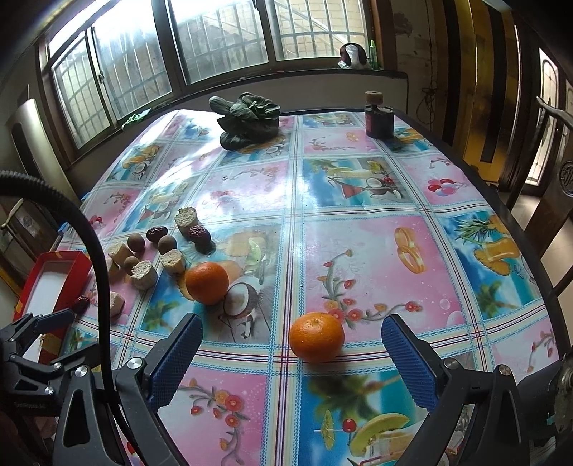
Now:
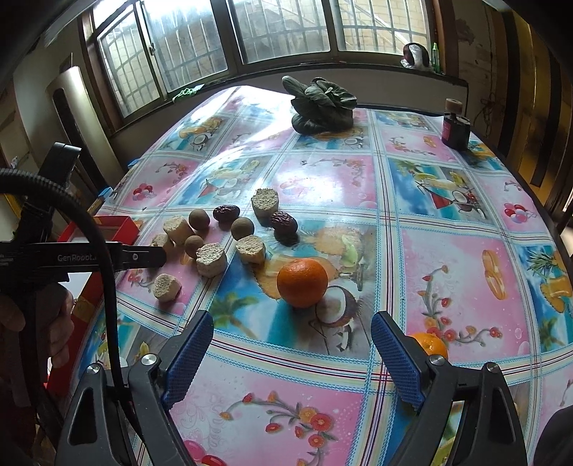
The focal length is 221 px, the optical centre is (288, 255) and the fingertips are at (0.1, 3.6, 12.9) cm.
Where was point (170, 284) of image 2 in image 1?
[114, 299]
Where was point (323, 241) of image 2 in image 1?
[232, 246]
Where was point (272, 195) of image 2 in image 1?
[191, 212]
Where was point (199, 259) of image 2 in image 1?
[133, 275]
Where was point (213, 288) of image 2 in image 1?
[147, 298]
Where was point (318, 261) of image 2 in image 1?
[222, 263]
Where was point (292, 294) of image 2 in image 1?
[196, 294]
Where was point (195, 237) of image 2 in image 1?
[131, 257]
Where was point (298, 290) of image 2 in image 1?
[199, 289]
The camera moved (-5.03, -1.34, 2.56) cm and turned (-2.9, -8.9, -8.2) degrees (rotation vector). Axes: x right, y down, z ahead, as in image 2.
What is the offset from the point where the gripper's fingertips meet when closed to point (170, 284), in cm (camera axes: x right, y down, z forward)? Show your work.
In image 1: (114, 299)
Lens distortion: too large to triangulate
Depth by eye ~ 17.4 cm
Right of the camera ~ -10.3 cm
Down from the camera ~ 2.6 cm
Offset = (right, down, depth) - fingertips = (-10.3, 2.6, 17.4) - (0.1, 3.6, 12.9) = (-10.4, -1.0, 4.5) cm
Between the fingers? no
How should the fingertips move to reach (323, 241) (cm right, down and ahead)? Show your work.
In image 1: (232, 246)
Lens distortion: small
Corrected for the turn = (232, 246) rotated by (2.9, 8.9, 8.2) degrees = (270, 230)
Parallax in x = 270 - 323 = -53 px
Pixels from centre = 270 - 288 = -18 px
Depth = (focal length * move right - pixels from centre * move ahead) / parallax = (221 * (-5.03) - (-18) * 2.56) / (-53) = (-1111.63 - (-46.08)) / (-53) = -1065.55 / (-53) = 20.1 cm
Right of the camera = (x - centre x) * depth / focal length = (323 - 288) * 20.1 / 221 = 3.2 cm
Down from the camera = (y - centre y) * depth / focal length = (241 - 255) * 20.1 / 221 = -1.3 cm
Offset = (right, down, depth) - fingertips = (3.2, -1.3, 20.1) - (0.1, 3.6, 12.9) = (3.1, -4.9, 7.2) cm
Between the fingers? no
